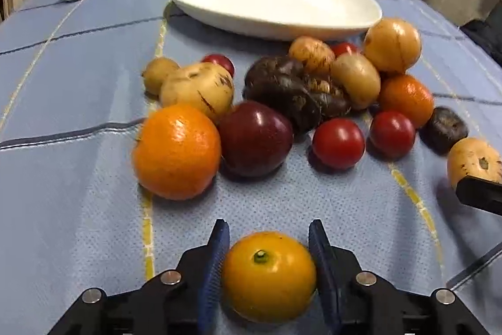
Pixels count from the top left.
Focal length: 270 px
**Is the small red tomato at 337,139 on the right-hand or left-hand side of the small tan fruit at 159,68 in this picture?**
right

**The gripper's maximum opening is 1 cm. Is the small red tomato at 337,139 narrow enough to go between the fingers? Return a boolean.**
false

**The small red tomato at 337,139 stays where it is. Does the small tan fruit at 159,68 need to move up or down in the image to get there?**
down

